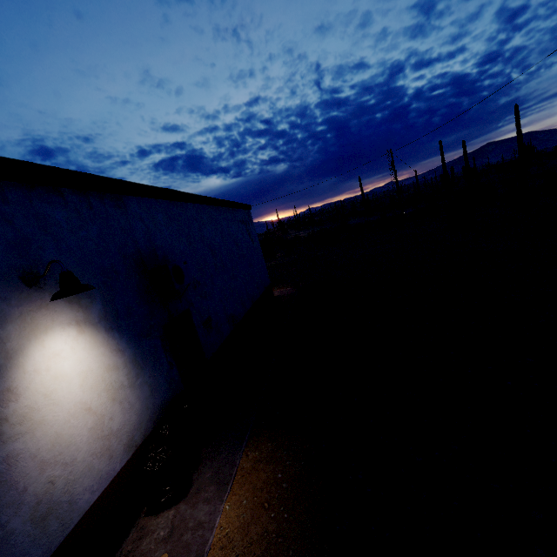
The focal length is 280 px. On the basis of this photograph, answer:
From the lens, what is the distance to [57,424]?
3.25 meters

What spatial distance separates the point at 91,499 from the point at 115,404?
109 centimetres

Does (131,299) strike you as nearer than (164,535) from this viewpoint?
No

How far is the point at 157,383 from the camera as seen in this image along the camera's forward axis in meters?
5.00

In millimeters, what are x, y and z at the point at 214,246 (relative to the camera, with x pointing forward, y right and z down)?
(8922, -2049, -1018)

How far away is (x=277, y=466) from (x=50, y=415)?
122 inches

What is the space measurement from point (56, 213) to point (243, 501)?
473cm

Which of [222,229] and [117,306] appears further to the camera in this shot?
[222,229]

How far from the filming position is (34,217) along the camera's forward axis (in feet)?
11.6

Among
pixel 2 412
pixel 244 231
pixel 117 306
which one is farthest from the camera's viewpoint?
pixel 244 231

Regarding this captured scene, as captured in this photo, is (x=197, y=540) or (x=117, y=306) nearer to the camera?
(x=197, y=540)

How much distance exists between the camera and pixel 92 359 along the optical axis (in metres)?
3.88

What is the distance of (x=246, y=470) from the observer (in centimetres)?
433

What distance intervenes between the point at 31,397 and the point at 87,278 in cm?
167

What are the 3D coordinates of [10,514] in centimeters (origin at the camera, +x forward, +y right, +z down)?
(267, -257, 227)

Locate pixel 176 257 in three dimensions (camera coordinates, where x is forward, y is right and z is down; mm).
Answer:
(6574, -2414, -503)

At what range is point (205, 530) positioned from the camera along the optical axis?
3.55 meters

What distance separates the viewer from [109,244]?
15.3 feet

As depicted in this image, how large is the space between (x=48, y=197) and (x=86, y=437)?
322cm

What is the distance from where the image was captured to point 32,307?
10.8ft

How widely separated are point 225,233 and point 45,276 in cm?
695

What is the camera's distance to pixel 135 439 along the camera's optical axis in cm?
426

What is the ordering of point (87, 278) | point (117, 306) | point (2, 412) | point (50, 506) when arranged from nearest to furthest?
point (2, 412) → point (50, 506) → point (87, 278) → point (117, 306)
